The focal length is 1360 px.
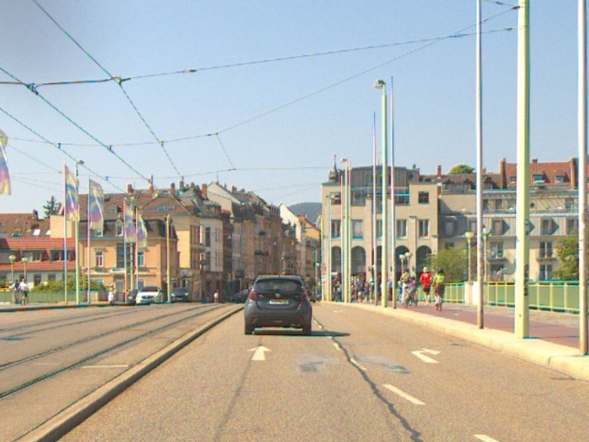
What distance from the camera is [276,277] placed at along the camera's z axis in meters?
34.3

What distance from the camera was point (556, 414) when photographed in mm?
14917

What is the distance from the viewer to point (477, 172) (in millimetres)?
34756

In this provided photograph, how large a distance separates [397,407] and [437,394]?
1960mm

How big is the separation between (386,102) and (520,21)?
1520 inches

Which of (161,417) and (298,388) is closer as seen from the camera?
(161,417)

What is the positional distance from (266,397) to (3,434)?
16.7ft

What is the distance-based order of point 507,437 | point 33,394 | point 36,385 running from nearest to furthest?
point 507,437, point 33,394, point 36,385

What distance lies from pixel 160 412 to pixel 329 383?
473 centimetres

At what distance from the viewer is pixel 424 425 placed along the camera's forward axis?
1383cm

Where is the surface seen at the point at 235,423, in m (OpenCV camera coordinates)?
(-0.61, 1.97, 13.79)

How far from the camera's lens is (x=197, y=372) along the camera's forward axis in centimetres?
2089

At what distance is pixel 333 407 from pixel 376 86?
52908 mm

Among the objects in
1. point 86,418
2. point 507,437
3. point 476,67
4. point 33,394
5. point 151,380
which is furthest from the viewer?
point 476,67

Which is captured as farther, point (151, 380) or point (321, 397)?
point (151, 380)

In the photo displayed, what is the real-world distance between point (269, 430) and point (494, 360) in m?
12.5

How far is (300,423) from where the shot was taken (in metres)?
13.8

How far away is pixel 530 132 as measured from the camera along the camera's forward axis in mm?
28928

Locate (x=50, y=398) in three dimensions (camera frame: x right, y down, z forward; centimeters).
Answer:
(-281, 195, 1551)

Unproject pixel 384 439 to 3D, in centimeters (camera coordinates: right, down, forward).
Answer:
(84, 195, 1265)

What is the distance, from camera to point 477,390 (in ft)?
59.4

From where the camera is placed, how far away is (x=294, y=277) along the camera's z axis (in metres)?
34.3

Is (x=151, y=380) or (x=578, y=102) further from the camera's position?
(x=578, y=102)
